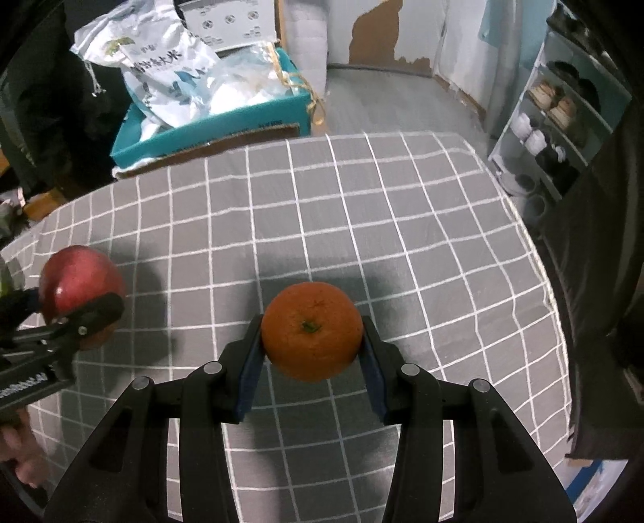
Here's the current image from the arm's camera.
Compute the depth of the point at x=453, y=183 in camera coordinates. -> 8.3 in
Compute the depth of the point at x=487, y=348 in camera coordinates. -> 5.9 in
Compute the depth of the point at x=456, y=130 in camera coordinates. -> 35.4 in
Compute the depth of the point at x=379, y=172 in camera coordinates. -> 8.8 in
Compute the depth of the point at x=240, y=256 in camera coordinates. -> 7.9 in
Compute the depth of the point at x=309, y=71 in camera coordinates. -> 31.1 in
